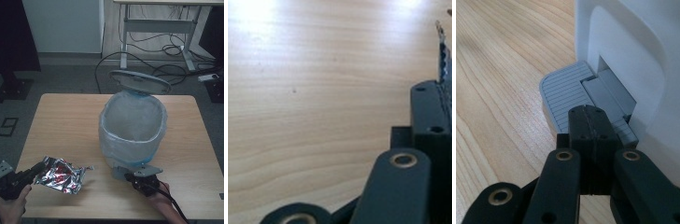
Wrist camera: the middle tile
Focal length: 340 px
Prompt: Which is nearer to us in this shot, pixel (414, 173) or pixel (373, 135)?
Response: pixel (414, 173)

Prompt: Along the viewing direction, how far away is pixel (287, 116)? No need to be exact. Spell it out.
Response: thirty-one centimetres

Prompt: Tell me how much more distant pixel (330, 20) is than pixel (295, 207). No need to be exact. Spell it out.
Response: thirty-nine centimetres

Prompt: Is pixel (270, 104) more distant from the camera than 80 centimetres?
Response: no

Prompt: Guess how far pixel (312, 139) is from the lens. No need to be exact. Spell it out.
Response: twenty-nine centimetres

